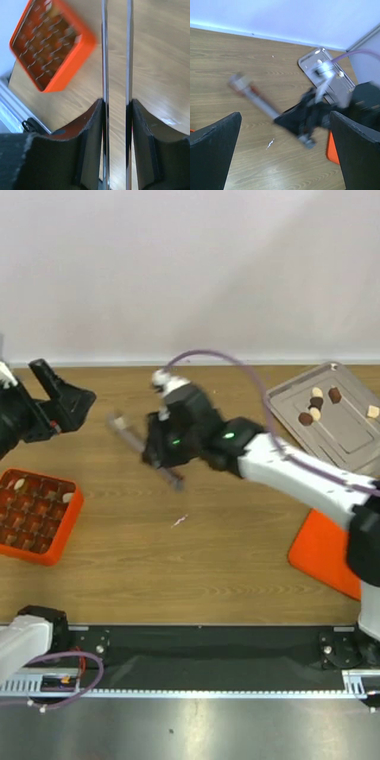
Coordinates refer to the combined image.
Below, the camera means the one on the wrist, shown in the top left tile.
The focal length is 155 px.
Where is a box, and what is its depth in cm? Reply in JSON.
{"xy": [52, 43], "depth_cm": 38.7}
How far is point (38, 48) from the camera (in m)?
0.409
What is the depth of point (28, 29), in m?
0.418
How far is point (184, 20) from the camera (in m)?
0.291
